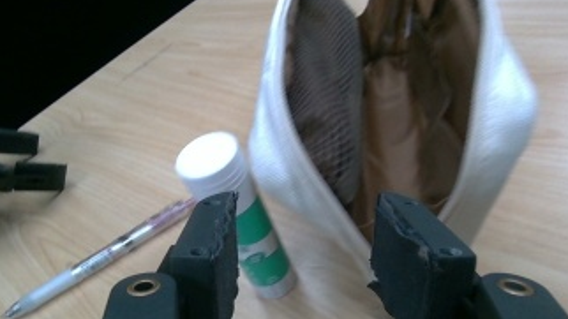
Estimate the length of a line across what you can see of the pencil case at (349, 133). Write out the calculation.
Real size ≈ 10.0 cm
Edge pixels: (251, 133), (530, 133)
Size in the image = 530 − 251 = 279 px
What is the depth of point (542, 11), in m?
0.312
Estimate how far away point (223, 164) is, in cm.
14.2
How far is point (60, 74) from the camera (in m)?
0.603
